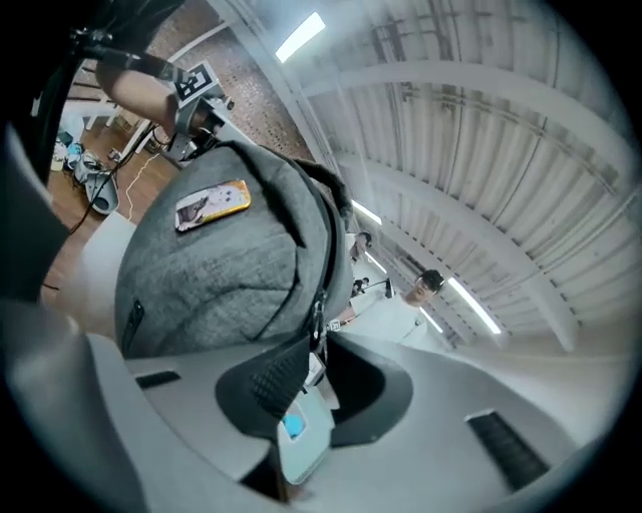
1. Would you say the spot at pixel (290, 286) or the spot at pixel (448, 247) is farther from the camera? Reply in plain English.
Comparing the spot at pixel (290, 286) with the spot at pixel (448, 247), the object at greater depth is the spot at pixel (448, 247).
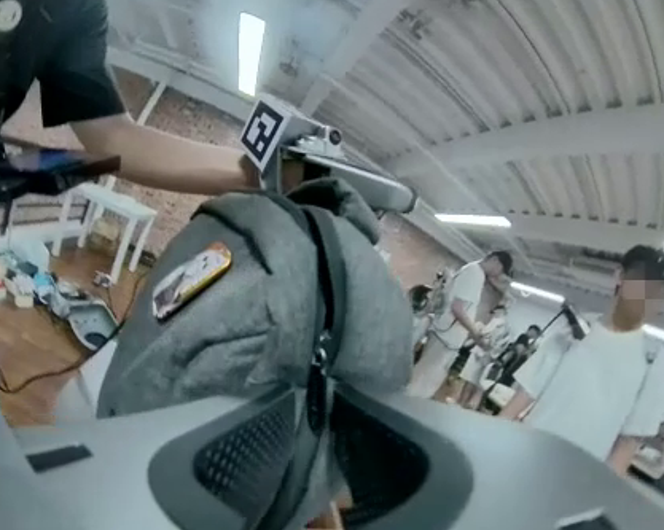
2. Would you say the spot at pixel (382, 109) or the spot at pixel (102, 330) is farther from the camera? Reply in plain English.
Comparing the spot at pixel (382, 109) with the spot at pixel (102, 330), the object at greater depth is the spot at pixel (382, 109).
